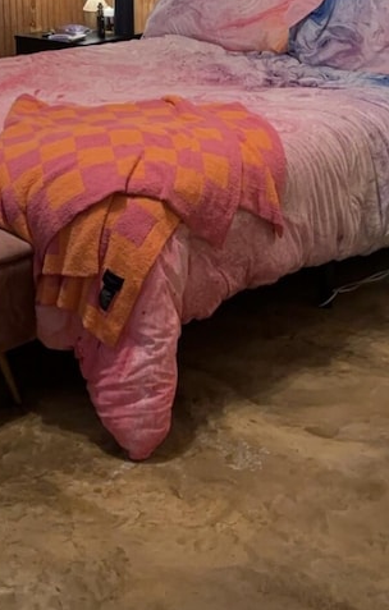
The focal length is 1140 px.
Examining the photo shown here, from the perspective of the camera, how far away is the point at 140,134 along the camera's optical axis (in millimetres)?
2918

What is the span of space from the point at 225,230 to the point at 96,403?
0.54 metres

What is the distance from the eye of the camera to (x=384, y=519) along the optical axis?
2454mm

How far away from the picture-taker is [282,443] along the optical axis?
2764mm

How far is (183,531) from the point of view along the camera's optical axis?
2.43 meters

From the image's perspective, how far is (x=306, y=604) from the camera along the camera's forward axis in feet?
7.23

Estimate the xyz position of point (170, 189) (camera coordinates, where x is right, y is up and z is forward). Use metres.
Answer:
(-0.06, 0.28, 2.73)

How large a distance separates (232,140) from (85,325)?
679 millimetres

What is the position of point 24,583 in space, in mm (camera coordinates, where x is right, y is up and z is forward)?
(-329, -541, 2271)

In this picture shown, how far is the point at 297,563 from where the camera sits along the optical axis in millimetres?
2321

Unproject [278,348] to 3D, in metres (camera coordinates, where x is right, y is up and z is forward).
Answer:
(0.24, -0.12, 3.29)

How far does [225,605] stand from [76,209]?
99 cm

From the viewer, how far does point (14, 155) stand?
2912mm

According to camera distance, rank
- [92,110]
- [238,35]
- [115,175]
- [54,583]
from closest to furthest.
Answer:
[54,583] < [115,175] < [92,110] < [238,35]

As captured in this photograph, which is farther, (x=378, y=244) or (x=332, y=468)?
(x=378, y=244)

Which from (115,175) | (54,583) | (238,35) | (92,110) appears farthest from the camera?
(238,35)

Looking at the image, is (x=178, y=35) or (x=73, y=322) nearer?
(x=73, y=322)

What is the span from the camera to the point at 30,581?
2.28 m

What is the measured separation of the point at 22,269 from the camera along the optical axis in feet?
9.20

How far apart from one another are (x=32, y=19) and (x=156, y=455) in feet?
10.9

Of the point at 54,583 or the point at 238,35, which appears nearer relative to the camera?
the point at 54,583

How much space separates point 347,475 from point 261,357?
0.67 m

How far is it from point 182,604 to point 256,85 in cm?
208
